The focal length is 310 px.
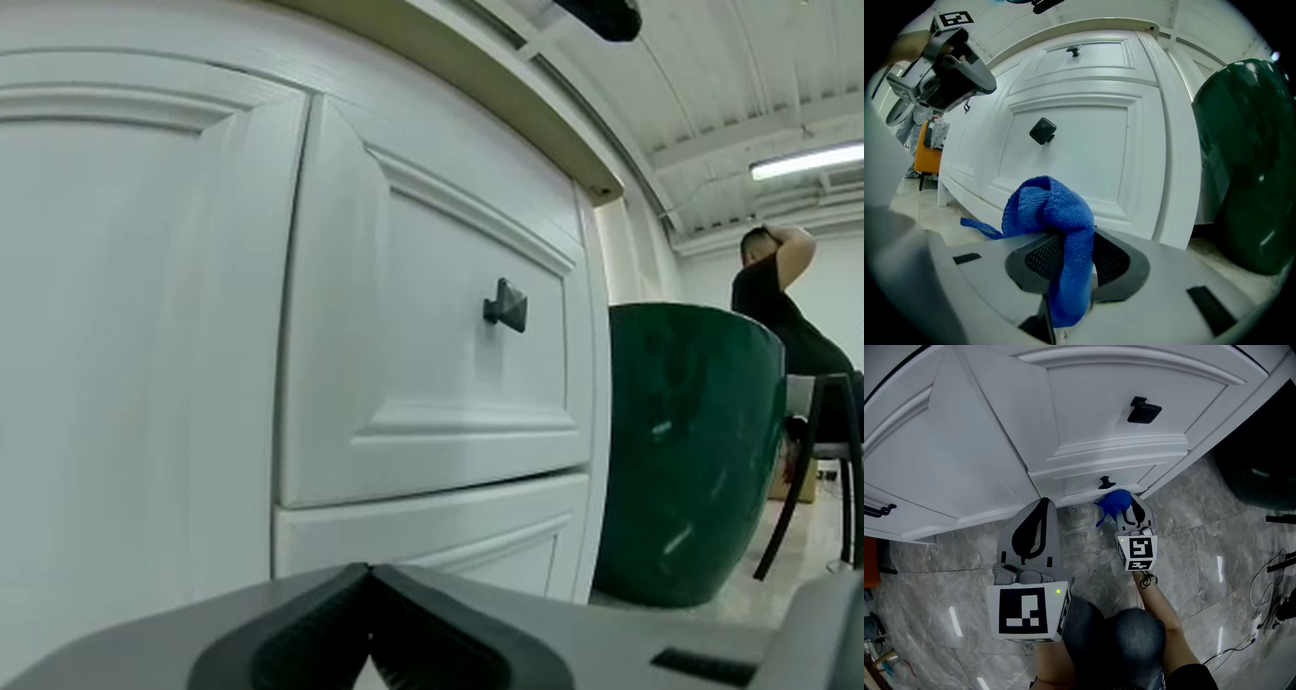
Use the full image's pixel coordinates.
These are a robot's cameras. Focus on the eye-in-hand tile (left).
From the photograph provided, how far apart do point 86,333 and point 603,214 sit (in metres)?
3.038

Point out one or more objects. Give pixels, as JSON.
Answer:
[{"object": "dark green bin", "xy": [687, 453]}]

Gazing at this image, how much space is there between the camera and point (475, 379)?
20.7cm

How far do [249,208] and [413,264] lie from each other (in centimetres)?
9.2

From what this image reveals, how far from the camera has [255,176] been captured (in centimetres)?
13.0

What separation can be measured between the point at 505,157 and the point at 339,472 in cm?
28.6

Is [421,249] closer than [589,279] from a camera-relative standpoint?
Yes

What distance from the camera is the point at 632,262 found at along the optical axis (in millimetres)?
2412

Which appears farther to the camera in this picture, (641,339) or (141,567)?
(641,339)

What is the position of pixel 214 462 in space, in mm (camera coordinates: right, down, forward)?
(-84, 43, 97)

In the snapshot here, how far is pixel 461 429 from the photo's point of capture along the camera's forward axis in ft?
0.604

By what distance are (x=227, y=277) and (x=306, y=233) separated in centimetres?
4.3

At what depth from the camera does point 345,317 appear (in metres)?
0.147

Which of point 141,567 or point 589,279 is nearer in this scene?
point 141,567

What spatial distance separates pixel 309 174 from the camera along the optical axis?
146 millimetres

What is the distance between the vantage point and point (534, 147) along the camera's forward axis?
32.1 cm

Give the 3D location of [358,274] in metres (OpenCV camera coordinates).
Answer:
(-0.035, -0.036, 0.155)

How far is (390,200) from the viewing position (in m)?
0.181
